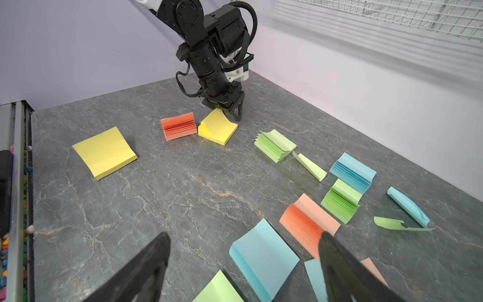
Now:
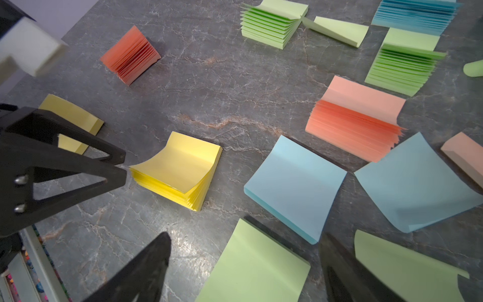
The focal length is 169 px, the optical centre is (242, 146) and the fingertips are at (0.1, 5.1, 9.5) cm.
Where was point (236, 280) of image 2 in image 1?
out of view
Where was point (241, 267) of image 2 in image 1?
out of view
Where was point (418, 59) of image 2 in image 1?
[349, 203]
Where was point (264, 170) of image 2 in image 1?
[247, 238]
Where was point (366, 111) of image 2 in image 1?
[318, 222]
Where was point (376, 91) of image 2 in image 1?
[326, 213]
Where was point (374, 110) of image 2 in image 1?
[323, 224]
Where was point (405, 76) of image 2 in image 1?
[341, 210]
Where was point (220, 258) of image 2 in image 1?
[194, 300]
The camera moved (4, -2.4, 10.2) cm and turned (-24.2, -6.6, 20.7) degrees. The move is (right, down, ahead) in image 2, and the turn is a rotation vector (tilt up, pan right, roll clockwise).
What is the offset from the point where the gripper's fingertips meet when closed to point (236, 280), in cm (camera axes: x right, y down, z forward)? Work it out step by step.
Match in image 1: out of view, so can't triangulate
Estimated depth: about 15.9 cm
Right of the camera: about -0.6 cm
Down from the camera: about 11.7 cm
Offset = (right, down, depth) - fingertips = (-0.6, 11.7, 15.9) - (0.1, 5.1, 9.5) = (-0.7, 6.6, 6.4) cm
Is that point where the fingertips would close? no
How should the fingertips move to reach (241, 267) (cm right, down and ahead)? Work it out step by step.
Match in image 1: out of view, so can't triangulate
Estimated depth: about 16.4 cm
Right of the camera: about -0.1 cm
Down from the camera: about 10.9 cm
Offset = (right, down, depth) - fingertips = (-0.1, 10.9, 16.4) - (0.1, 5.1, 9.5) = (-0.2, 5.8, 6.9) cm
Is that point where the fingertips would close? no
